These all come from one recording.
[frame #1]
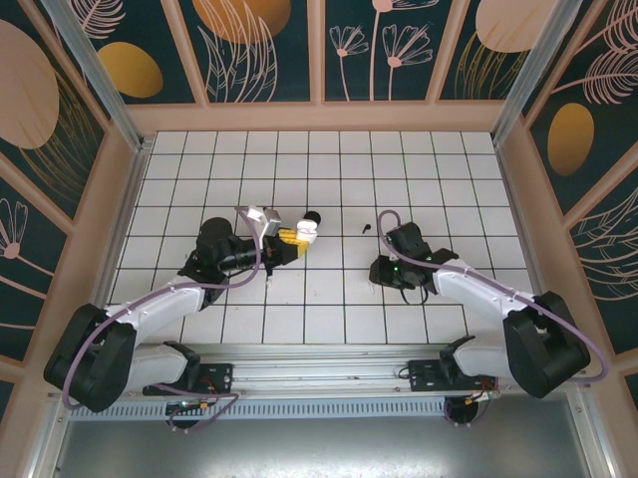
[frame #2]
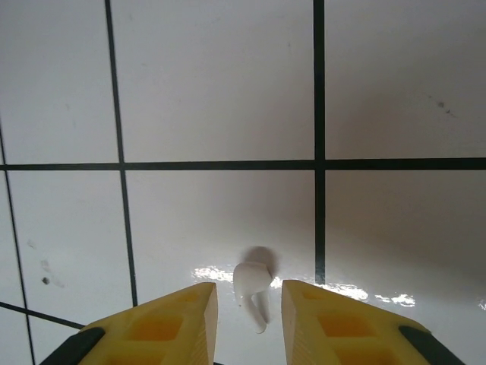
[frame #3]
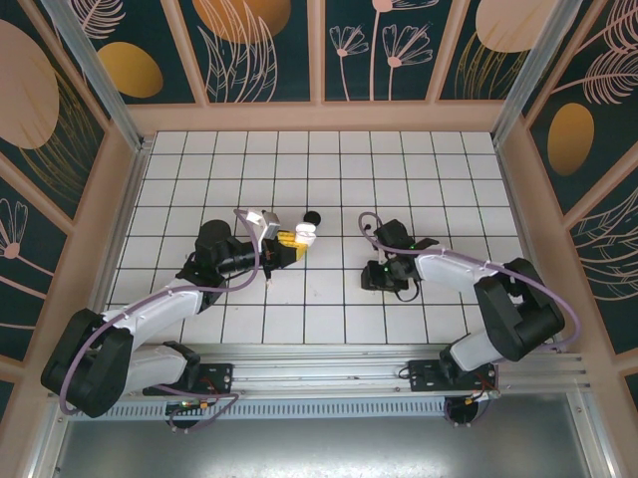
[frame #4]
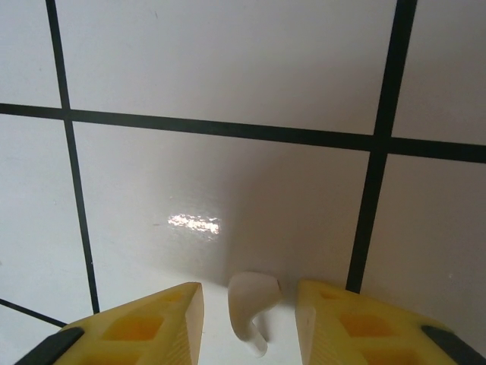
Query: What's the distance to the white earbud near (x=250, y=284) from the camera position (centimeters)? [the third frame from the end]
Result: 13 cm
